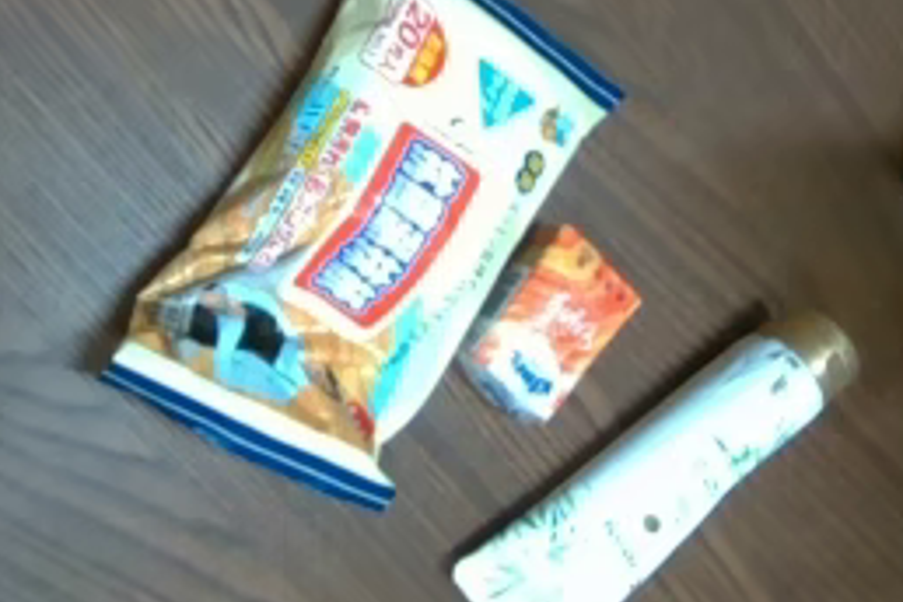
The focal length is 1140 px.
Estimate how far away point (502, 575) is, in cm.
50.1
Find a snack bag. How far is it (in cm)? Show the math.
Pixel: (306, 309)
Endpoints: (261, 147), (491, 280)
Size in the image = √((491 − 261)² + (280 − 147)²) = 266 px
Physical size ≈ 11.1 cm
Distance from the camera = focal length × physical size / size in the image = 1140 × 11.1 / 266 = 47.6 cm
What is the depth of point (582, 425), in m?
0.54
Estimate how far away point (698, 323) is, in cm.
55.9
